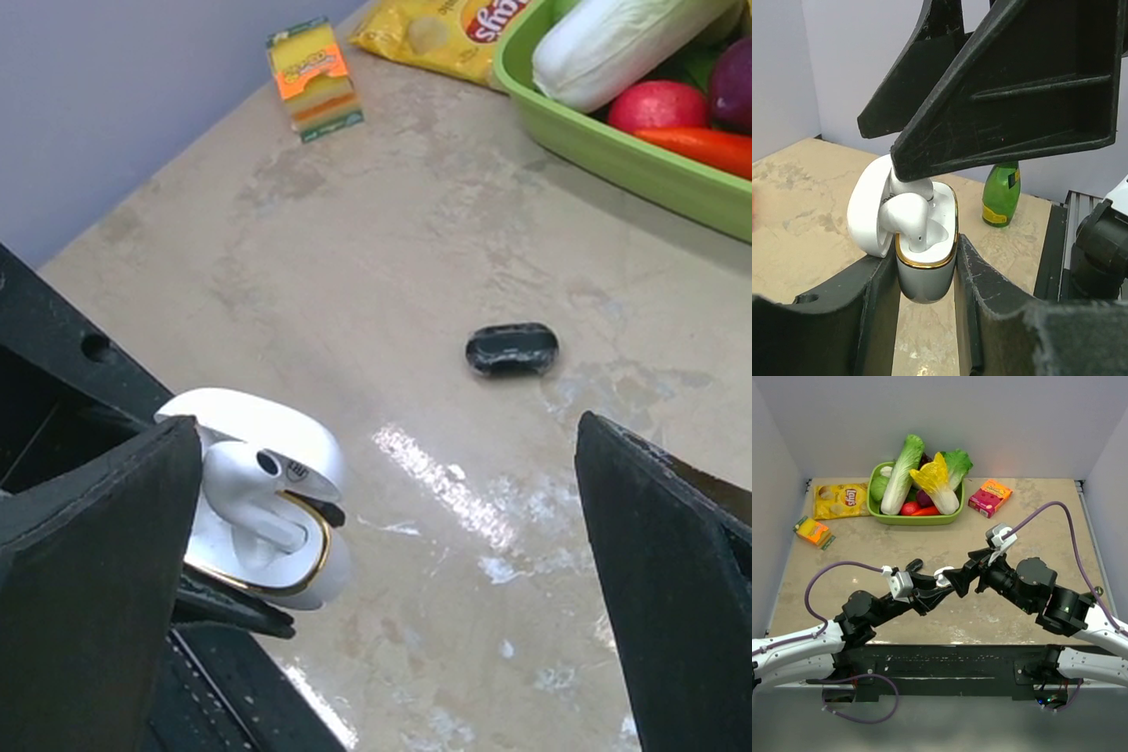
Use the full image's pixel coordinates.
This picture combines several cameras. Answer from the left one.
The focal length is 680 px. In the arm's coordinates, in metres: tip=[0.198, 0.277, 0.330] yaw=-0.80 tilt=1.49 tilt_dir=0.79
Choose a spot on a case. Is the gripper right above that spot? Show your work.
Case: pixel (281, 442)
Going straight down, the gripper lands at: (519, 675)
Error right in the picture ≈ -0.023 m
Error up in the picture ≈ -0.002 m
Picture right, in the arm's axes = (cos(yaw), sin(yaw)) = (cos(-0.80), sin(-0.80)) = (0.697, -0.717)
Picture up, in the arm's axes = (-sin(yaw), cos(yaw)) = (0.717, 0.697)
Move = error right × picture right + error up × picture up = -0.023 × (0.697, -0.717) + (-0.002) × (0.717, 0.697) = (-0.017, 0.015) m
Goal = tip + move = (0.198, 0.277) + (-0.017, 0.015) = (0.181, 0.292) m
Length of the move = √((-0.017)² + 0.015²) = 0.023 m
Lined up (within 0.02 m)? 0.023 ≥ 0.02, so no
